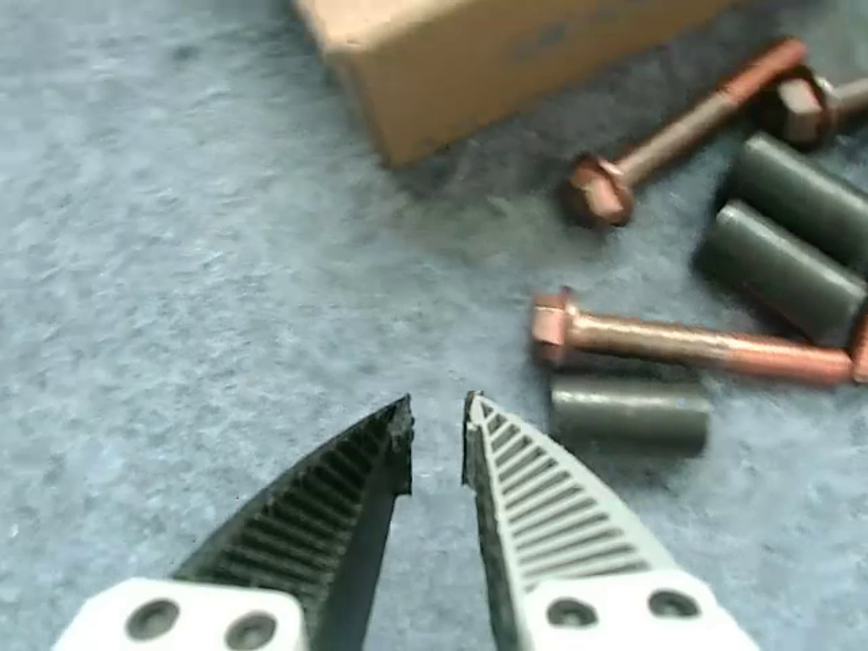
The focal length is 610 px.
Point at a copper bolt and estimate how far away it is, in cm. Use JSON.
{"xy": [562, 328], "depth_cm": 14.4}
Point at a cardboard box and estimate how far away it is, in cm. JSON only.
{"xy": [431, 68], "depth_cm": 13.0}
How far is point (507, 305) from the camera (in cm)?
16.1
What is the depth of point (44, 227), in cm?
17.6
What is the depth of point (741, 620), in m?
0.144
